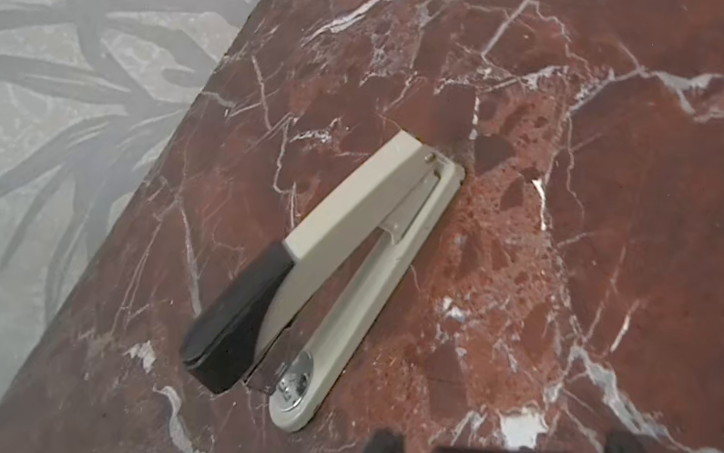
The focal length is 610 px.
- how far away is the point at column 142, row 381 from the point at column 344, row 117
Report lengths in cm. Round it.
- 22 cm
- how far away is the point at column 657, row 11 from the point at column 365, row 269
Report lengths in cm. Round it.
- 19 cm
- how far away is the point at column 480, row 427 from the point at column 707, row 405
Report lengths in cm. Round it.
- 9 cm
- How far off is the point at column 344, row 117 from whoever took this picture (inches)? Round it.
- 18 in
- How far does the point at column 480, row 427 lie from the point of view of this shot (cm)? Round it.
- 26 cm
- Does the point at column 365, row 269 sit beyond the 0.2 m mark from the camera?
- yes
